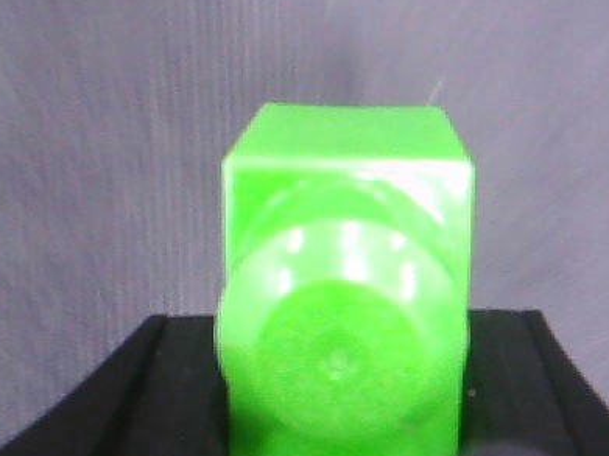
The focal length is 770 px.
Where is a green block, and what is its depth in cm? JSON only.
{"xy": [351, 199], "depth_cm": 9.4}
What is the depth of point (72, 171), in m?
0.191
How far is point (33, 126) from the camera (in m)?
0.191
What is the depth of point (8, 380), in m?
0.194
